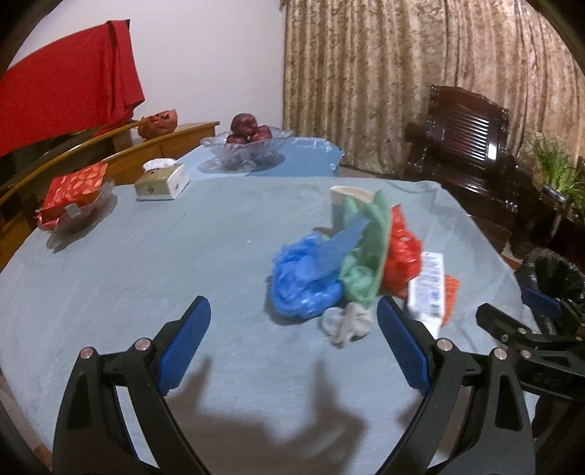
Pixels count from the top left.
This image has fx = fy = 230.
- Tell me how far into the scene the green bag at pixel (365, 255) sits, measured from the camera. Answer in m. Answer in a sentence.
- Measured from the camera, the green bag at pixel (365, 255) is 0.213 m away.
- Could you estimate how far the surface at (321, 375) is from the camera in m? Answer in a sentence.
- The estimated depth of the surface at (321, 375) from the camera is 0.162 m.
- What's the z-distance of the crumpled white tissue at pixel (346, 323) from the camera in m? Answer in a sentence.
- From where the picture was taken, the crumpled white tissue at pixel (346, 323) is about 0.183 m away.
